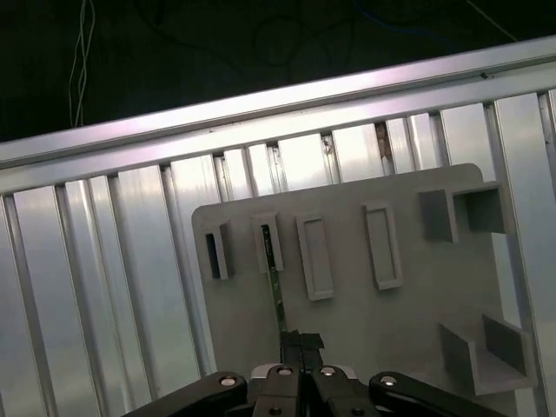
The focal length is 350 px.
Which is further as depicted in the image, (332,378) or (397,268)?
(397,268)

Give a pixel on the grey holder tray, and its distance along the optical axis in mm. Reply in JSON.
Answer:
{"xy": [373, 322], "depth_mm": 242}

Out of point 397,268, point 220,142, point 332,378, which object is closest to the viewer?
point 332,378

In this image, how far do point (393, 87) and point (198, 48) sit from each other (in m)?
0.980

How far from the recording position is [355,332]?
0.796 feet

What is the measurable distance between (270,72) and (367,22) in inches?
13.32

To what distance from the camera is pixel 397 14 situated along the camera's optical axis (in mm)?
1059

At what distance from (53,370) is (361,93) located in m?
0.306

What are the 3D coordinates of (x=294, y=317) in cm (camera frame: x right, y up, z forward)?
(1.2, -7.3, 24.3)

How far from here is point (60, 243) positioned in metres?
0.252

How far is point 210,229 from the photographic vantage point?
8.69 inches

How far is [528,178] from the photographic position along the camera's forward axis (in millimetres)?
248

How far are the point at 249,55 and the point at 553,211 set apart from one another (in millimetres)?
993

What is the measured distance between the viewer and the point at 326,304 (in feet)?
0.796

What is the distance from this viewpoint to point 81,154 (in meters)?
0.252

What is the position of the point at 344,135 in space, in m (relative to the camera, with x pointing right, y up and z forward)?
(0.049, 0.057, 0.249)

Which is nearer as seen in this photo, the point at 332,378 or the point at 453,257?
the point at 332,378

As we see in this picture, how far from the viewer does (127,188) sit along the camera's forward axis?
252mm
